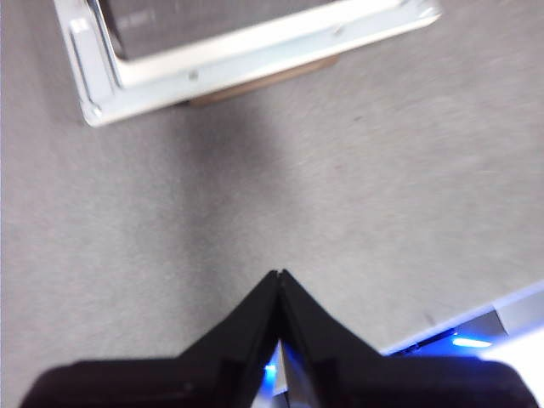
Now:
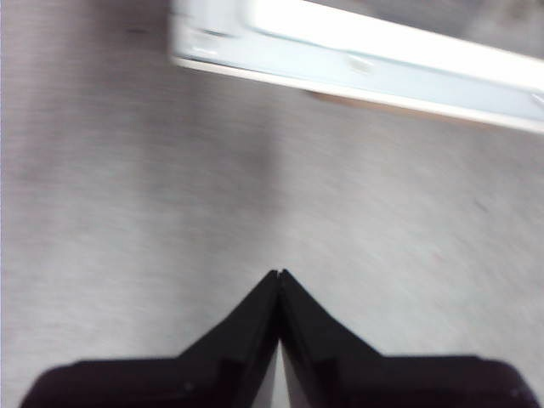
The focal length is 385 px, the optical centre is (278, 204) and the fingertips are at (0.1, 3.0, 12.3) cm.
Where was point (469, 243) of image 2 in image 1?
[360, 147]
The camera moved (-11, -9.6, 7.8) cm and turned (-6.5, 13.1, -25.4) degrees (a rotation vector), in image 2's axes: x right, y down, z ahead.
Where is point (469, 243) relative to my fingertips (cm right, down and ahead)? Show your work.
Same point in image 1: (360, 147)
Lens distortion: small
With the camera's turn undone = (360, 147) rotated by (6.5, -13.1, 25.4) degrees = (300, 127)
Shift in x = 300 − 469 = -169 px
Pixels from centre = 300 − 278 = 22 px
Depth = (focal length × move right − pixels from centre × move ahead) / shift = (385 × (-11) − 22 × 7.8) / (-169) = (-4235 − 171.6) / (-169) = -4406.6 / (-169) = 26.1 cm
Right of the camera = (x − centre x) × depth / focal length = (469 − 278) × 26.1 / 385 = 12.9 cm
Down from the camera = (y − centre y) × depth / focal length = (243 − 204) × 26.1 / 385 = 2.6 cm
From the fingertips = (right, down, depth) − fingertips = (12.9, 2.6, 26.1) − (0.1, 3.0, 12.3) = (12.8, -0.4, 13.8) cm
If I closed now, would that point be between the fingertips? no
